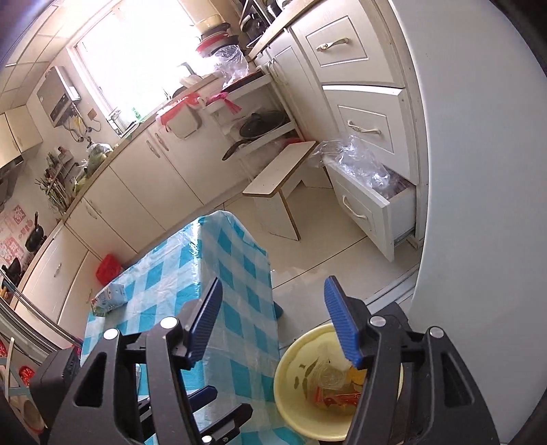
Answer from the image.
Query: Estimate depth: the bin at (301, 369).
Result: 37.2 cm
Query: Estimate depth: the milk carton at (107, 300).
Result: 34.3 cm
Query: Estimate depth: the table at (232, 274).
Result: 45.8 cm
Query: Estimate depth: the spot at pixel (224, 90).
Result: 84.1 cm
